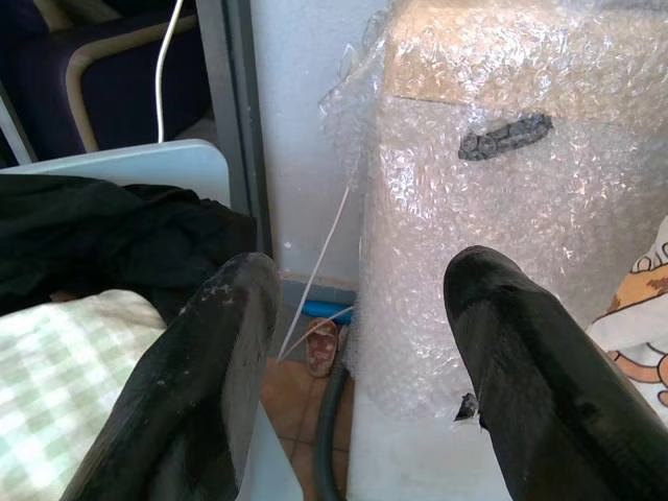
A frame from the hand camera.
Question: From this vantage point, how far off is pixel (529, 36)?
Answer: That's 23.1 centimeters.

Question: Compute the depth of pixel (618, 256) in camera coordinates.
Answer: The camera is 26.6 centimeters from pixel (618, 256).

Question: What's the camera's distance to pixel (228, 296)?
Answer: About 7.3 centimeters from the camera.

